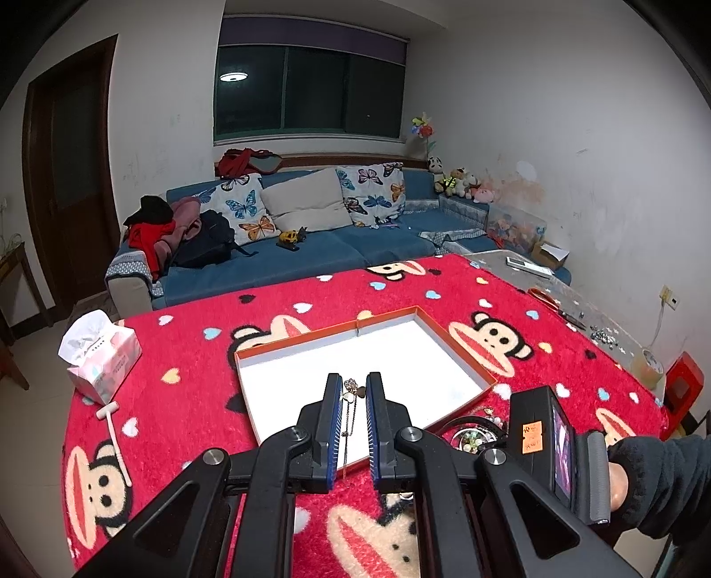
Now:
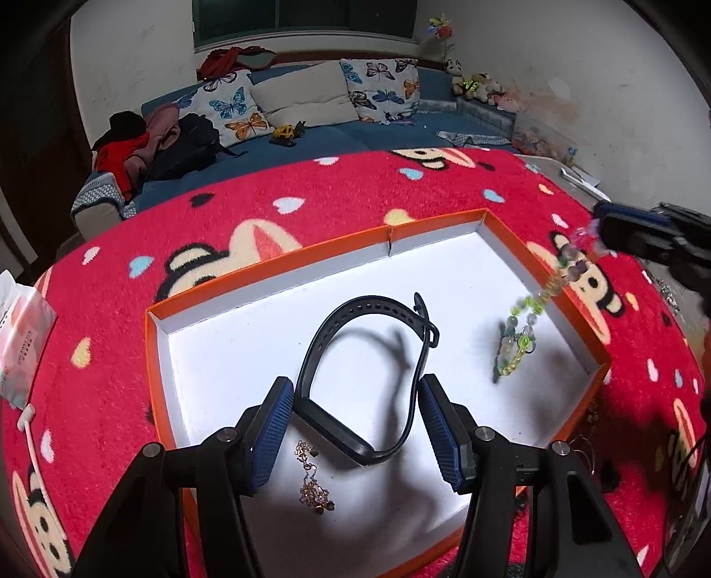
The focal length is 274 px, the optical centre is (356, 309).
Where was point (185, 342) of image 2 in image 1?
[250, 372]
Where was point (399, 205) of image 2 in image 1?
[366, 308]
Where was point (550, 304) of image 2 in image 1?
[458, 358]
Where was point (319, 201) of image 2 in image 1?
[320, 306]
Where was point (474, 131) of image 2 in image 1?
[453, 227]
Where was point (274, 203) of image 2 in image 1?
[294, 306]
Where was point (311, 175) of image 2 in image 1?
[314, 289]
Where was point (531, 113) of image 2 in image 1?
[504, 200]
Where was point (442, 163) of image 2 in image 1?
[401, 275]
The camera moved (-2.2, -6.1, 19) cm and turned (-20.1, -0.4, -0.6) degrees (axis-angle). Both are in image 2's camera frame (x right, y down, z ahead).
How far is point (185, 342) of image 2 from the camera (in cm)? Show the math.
Same point in image 1: (250, 372)
Lens distortion: too large to triangulate
Depth by eye ≈ 16.1 cm
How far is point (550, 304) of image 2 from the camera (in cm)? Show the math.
Same point in image 1: (458, 358)
Lens distortion: too large to triangulate
Depth by eye ≈ 20.4 cm
